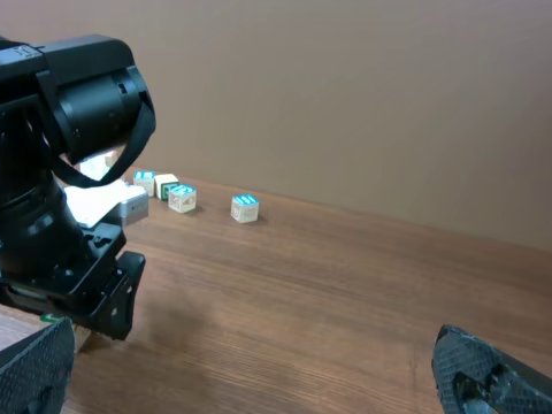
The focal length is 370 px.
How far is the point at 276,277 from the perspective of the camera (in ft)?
1.44

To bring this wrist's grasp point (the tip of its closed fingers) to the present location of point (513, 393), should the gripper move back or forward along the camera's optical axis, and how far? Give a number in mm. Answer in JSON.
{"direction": "back", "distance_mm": 25}

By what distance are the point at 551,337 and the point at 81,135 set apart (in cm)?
48.8

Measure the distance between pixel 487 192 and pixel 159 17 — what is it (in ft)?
1.88

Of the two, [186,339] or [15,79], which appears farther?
[186,339]

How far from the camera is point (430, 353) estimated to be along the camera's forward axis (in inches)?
14.30

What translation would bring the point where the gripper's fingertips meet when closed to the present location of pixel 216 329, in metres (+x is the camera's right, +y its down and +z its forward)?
(-0.050, 0.081, 0.255)

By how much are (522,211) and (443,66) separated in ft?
0.83

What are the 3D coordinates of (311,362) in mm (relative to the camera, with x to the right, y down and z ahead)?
(31, 138, 332)

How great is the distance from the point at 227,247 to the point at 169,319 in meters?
0.14

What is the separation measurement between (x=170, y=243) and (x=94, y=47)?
0.981 feet

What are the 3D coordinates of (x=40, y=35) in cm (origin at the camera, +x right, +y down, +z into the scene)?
(-40.9, -30.0, 62.0)

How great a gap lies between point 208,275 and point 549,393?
1.248 ft

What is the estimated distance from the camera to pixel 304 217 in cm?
58.5

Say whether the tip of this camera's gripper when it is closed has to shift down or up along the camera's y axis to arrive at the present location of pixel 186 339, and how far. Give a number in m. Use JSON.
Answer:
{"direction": "down", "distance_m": 0.085}

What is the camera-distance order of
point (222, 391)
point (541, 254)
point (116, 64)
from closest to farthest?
point (116, 64)
point (222, 391)
point (541, 254)

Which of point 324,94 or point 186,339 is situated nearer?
point 186,339

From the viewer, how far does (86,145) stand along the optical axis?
210mm

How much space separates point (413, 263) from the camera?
0.51 m

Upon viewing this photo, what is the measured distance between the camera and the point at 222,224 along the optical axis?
20.93 inches

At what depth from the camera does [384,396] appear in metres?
0.31

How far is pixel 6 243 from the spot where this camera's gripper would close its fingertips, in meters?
0.19

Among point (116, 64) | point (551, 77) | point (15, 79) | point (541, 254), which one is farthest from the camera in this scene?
point (541, 254)

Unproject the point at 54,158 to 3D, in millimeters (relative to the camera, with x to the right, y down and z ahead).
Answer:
(-129, -29, 210)

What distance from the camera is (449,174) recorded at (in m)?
0.58

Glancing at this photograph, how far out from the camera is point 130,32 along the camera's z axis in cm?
58.8

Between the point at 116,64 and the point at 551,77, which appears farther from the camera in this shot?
the point at 551,77
